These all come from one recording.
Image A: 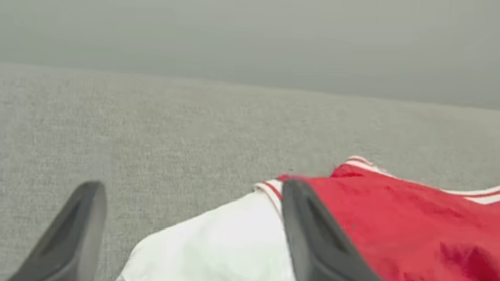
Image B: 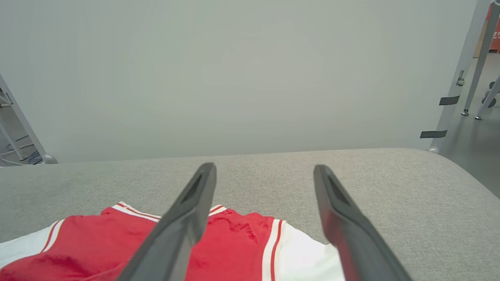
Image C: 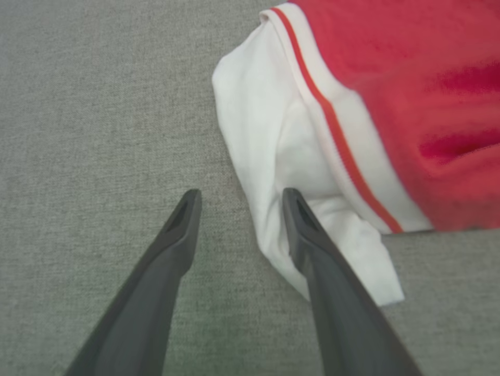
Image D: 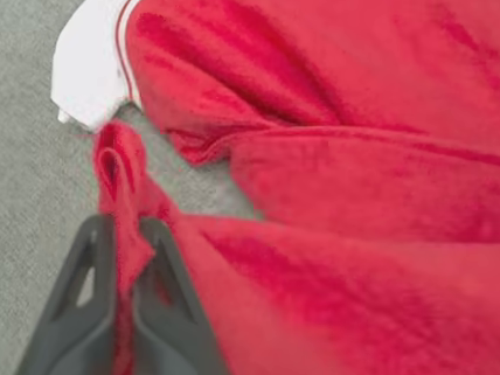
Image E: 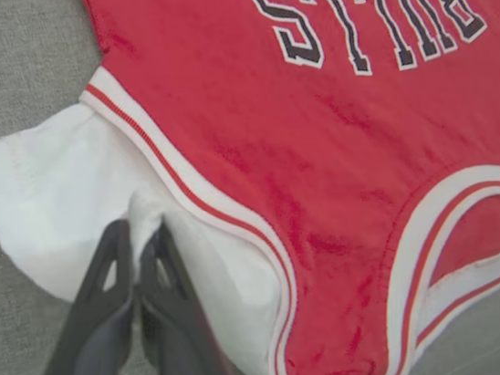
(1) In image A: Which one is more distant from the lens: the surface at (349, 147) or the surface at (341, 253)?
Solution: The surface at (349, 147)
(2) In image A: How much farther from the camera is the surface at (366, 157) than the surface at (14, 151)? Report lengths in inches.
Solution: 4.4 inches
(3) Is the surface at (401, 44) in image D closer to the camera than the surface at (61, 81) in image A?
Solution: Yes
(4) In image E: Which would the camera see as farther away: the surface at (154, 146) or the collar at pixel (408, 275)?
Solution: The collar at pixel (408, 275)
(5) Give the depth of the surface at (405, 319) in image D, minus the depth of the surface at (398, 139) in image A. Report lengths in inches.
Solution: -9.7 inches
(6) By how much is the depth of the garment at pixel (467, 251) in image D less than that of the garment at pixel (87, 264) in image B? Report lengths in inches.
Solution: 2.6 inches
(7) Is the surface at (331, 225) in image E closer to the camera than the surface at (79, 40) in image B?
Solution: Yes
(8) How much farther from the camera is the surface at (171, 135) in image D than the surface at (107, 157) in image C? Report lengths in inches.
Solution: 4.6 inches
